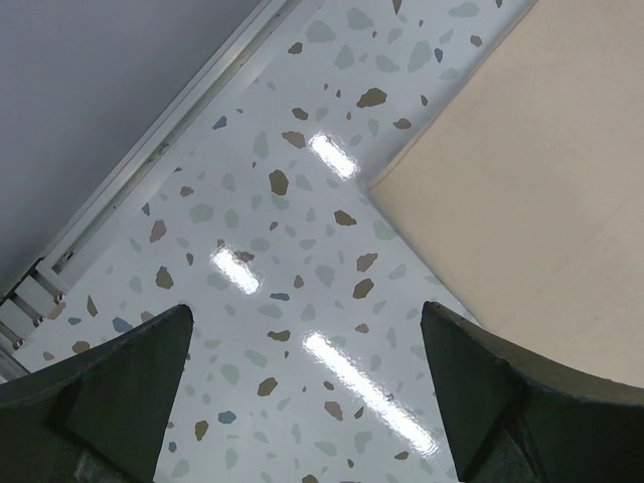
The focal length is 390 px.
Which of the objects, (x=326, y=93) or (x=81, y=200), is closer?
(x=326, y=93)

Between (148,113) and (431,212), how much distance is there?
25.1 centimetres

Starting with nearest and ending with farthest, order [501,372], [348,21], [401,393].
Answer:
[501,372] → [348,21] → [401,393]

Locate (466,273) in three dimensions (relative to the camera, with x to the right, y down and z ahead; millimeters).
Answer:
(114, 24, 325)

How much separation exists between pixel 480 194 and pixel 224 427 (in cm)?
29.5

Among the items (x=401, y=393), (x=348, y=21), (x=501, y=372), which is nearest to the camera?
(x=501, y=372)

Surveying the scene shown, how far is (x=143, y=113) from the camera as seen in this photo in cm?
32.4

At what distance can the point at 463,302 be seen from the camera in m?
0.33

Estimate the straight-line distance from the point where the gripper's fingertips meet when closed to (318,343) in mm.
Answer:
194

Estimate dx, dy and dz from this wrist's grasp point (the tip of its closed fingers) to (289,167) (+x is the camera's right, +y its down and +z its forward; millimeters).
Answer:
(-24, -88, 175)

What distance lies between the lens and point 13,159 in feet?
0.86

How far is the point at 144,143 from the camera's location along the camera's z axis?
1.120 ft

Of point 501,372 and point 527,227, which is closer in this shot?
point 501,372

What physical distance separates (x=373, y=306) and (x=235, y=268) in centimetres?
12.0

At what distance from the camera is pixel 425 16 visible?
1.019ft

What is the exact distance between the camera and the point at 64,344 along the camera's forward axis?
0.34 m

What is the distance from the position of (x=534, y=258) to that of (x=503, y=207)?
49 millimetres

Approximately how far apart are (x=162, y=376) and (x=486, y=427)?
9.3 cm

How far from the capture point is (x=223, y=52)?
12.99 inches

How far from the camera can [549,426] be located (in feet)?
0.22

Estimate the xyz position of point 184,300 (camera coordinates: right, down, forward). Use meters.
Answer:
(-0.123, 0.047, 0.333)

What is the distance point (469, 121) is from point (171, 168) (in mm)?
248

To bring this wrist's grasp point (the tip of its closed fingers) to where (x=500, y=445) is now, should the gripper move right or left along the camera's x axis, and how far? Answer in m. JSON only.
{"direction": "right", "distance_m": 0.046}

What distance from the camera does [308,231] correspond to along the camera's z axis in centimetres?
32.7

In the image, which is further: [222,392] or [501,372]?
[222,392]

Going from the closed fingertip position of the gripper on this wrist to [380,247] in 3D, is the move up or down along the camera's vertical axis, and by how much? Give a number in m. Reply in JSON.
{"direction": "up", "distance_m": 0.023}

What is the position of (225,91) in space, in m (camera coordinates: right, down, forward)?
(-0.086, -0.128, 0.325)
